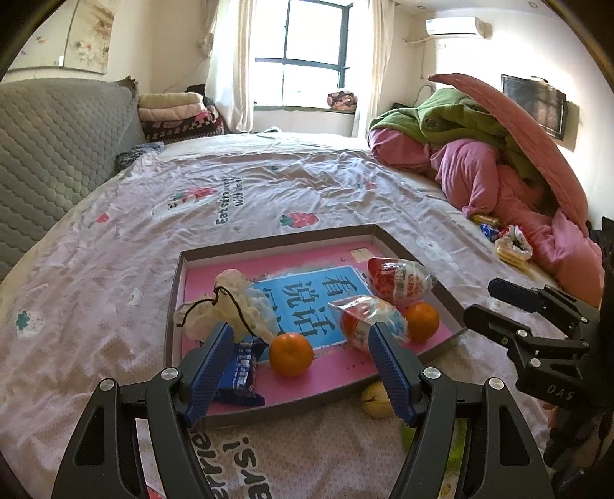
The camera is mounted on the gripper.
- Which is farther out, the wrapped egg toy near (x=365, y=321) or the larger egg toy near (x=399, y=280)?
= larger egg toy
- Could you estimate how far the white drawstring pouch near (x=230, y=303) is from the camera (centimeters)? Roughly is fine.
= 19
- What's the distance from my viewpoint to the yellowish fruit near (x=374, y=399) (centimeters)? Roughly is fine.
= 16
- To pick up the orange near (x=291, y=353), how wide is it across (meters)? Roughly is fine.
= 0.04
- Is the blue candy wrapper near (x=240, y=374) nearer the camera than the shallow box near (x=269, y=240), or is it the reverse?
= blue candy wrapper
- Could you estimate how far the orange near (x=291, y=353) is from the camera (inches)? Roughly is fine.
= 7
